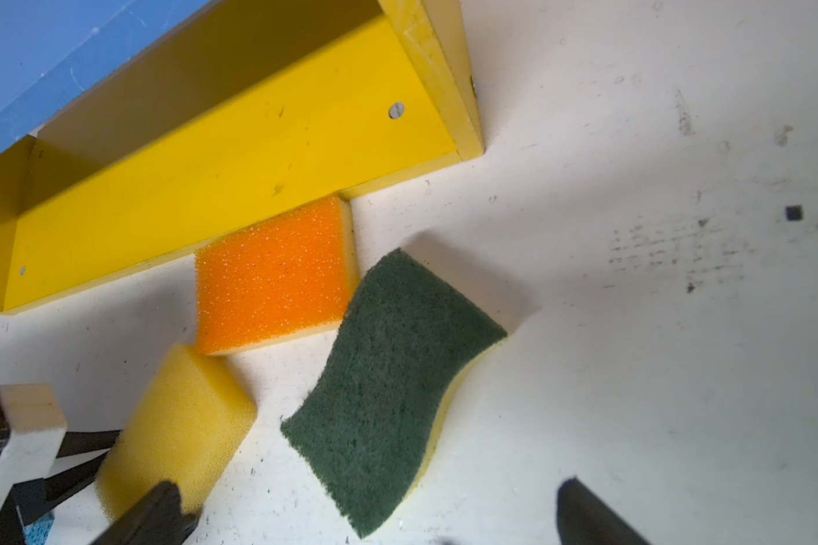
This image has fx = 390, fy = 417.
Query: Is the orange-topped sponge at <276, 273> on the left or right of the gripper as seen in the photo? Answer in a sentence.
Result: To reach the orange-topped sponge at <276, 273>, the hand has to go left.
Query: Is the wavy sponge at <191, 421> on the left or right of the gripper as seen in the photo? Answer in a sentence.
Result: To reach the wavy sponge at <191, 421>, the hand has to go left.
Query: Estimate how much forward motion is left before the fingertips draw even with the green sponge at <365, 425>. I need it in millimeters. No need to be exact. Answer in a sentence.
Result: The approach-axis offset between the TCP and the green sponge at <365, 425> is 74 mm.
Query: If the hand keeps moving straight where it points, how far until the fingertips are level with the orange-topped sponge at <276, 273> (millimeters)? No need to be exact. Answer in a sentence.
Result: Looking down the gripper's axis, the fingertips are behind the orange-topped sponge at <276, 273> by 149 mm.
